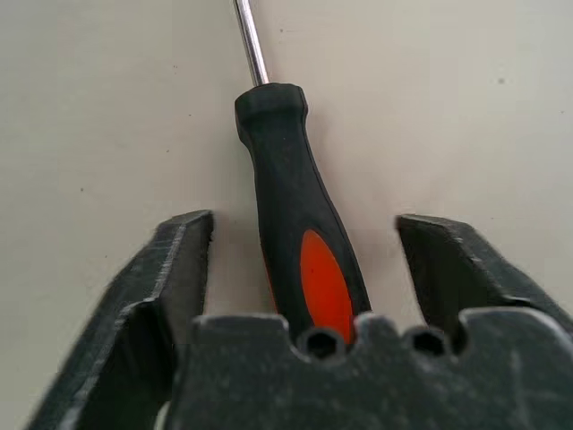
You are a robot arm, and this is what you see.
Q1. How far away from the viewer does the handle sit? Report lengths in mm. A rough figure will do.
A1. 92

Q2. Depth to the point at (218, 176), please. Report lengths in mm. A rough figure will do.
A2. 110

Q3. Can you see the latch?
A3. No.

